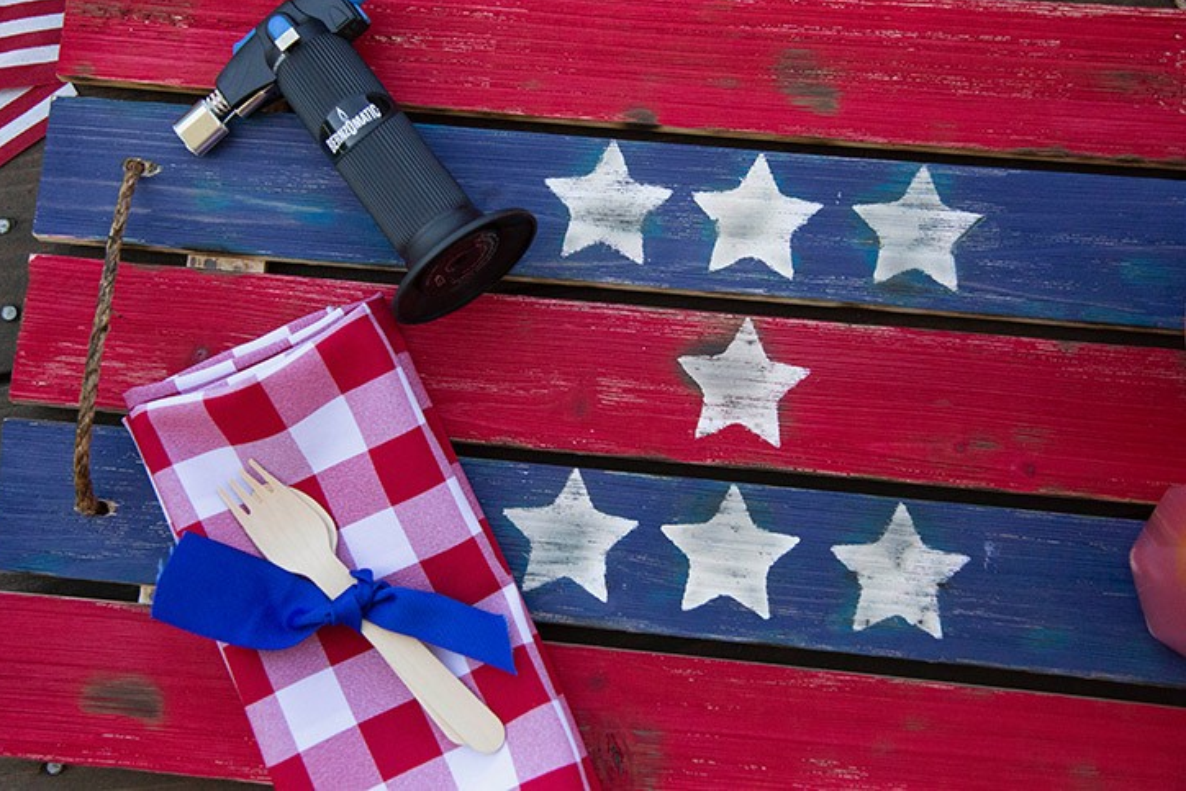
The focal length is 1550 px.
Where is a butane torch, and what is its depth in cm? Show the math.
Pixel: (366, 146)
Opposite edges: (254, 28), (490, 284)
Apparent span = sqrt((490 - 254)^2 + (284 - 28)^2) = 348 px
Real span: about 14.7 cm
Depth = focal length * real span / apparent span = 1550 * 14.7 / 348 = 65.5 cm
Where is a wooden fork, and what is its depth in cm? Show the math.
Pixel: (316, 559)
Opposite edges: (241, 470), (497, 749)
Apparent span = sqrt((497 - 241)^2 + (749 - 470)^2) = 379 px
Real span: about 16.0 cm
Depth = focal length * real span / apparent span = 1550 * 16.0 / 379 = 65.4 cm
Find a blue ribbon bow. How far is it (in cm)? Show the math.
Pixel: (303, 608)
Opposite edges: (159, 582), (506, 634)
Apparent span = sqrt((506 - 159)^2 + (634 - 582)^2) = 351 px
Real span: about 14.6 cm
Depth = focal length * real span / apparent span = 1550 * 14.6 / 351 = 64.5 cm
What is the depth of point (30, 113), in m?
0.774
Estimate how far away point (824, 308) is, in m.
0.702
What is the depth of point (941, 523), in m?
0.675
